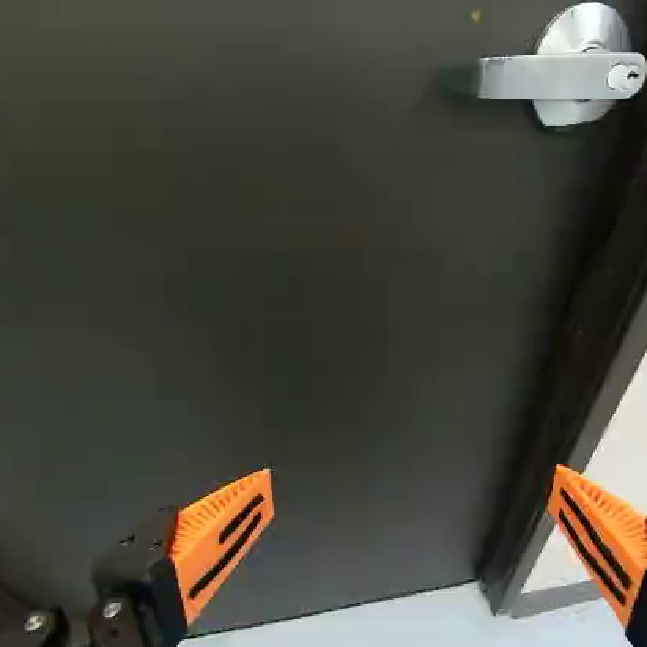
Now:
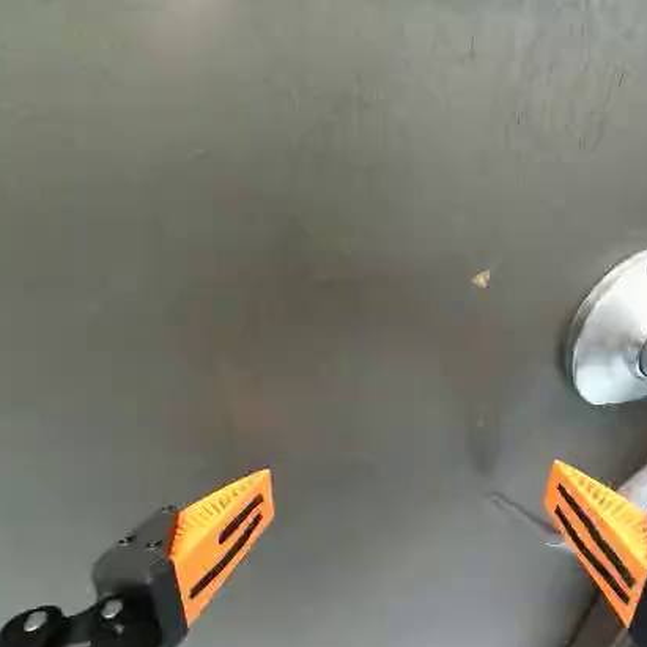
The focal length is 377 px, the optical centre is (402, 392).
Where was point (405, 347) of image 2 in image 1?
[430, 63]
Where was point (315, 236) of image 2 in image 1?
out of view
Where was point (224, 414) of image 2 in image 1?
[325, 105]
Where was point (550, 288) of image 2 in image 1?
[515, 27]
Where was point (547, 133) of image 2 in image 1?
out of view
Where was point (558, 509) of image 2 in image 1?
on the gripper
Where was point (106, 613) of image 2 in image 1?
on the gripper
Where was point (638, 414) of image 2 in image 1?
[578, 146]
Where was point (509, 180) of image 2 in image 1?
out of view
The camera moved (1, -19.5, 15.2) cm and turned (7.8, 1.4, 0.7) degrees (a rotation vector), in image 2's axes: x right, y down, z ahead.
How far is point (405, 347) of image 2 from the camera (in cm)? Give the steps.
Match in image 1: (430, 63)
Lens distortion: small
Corrected for the turn = (430, 63) rotated by (-7.8, -1.4, -0.7) degrees = (415, 144)
Shift in y = 144 − 347 = -203 px
Pixels from centre = 144 − 392 = -248 px
Depth = (focal length × move down − pixels from centre × move ahead) / shift = (377 × (-19.5) − (-248) × 15.2) / (-203) = (-7351.5 − (-3769.6)) / (-203) = -3581.9 / (-203) = 17.6 cm
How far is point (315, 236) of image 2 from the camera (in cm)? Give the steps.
Match in image 1: out of view, so can't triangulate
Depth by eye ≈ 14.0 cm
